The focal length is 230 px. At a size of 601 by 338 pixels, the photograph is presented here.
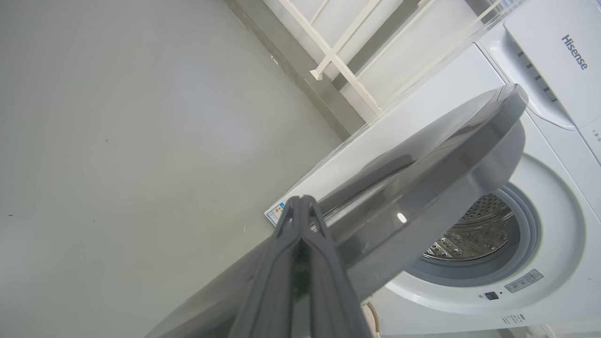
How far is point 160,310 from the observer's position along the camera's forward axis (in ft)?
1.807

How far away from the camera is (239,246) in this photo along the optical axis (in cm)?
76.0

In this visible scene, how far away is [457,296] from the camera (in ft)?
1.788

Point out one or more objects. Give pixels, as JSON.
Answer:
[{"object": "white railing", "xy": [338, 57]}]

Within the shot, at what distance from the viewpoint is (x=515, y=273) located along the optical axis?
1.491 ft

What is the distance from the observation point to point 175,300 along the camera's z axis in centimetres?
57.9
